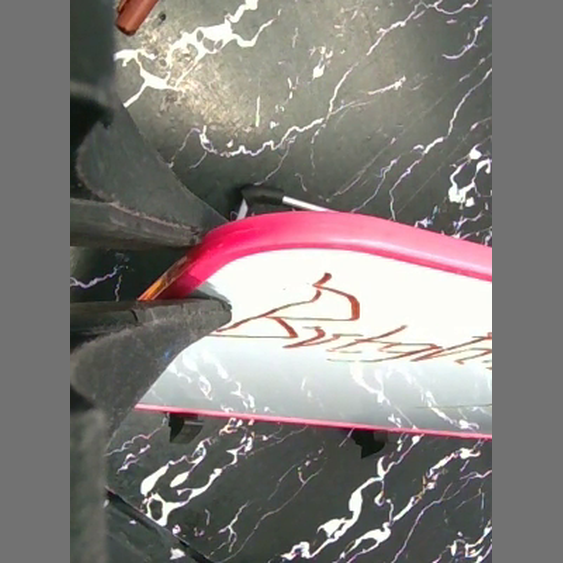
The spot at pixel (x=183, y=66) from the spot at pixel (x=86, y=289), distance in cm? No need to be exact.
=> 14 centimeters
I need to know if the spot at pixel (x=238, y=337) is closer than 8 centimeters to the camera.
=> nope
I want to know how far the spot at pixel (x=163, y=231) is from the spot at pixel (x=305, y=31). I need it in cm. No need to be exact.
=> 29 centimeters
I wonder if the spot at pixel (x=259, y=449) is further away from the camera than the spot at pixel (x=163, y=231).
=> yep
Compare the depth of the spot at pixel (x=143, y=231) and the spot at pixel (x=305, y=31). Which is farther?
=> the spot at pixel (x=305, y=31)
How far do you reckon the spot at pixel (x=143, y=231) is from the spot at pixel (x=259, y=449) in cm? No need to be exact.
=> 36 centimeters
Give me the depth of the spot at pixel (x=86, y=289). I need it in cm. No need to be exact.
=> 36 centimeters
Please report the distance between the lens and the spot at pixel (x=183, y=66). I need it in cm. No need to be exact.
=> 34 centimeters
